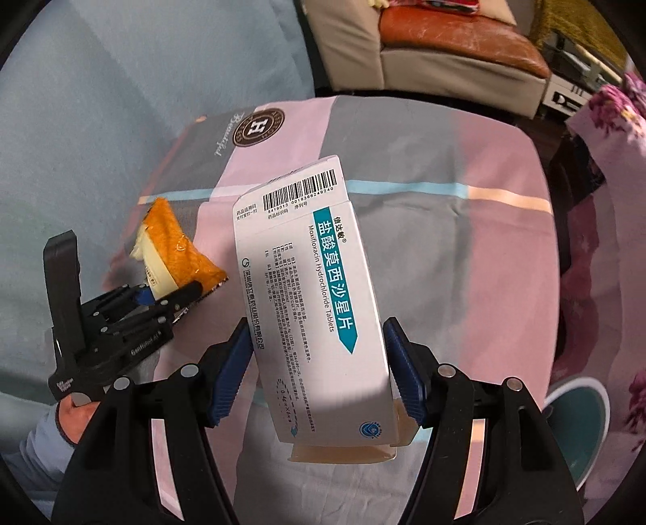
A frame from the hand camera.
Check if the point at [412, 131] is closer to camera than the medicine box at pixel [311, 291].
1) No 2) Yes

1

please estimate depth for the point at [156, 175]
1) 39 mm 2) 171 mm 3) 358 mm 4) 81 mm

3

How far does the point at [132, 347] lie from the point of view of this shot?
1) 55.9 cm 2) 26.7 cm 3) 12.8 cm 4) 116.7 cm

3

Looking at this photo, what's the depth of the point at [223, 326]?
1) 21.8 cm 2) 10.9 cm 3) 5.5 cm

1

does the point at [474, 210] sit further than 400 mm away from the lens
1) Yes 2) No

2

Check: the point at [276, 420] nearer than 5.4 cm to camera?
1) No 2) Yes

1

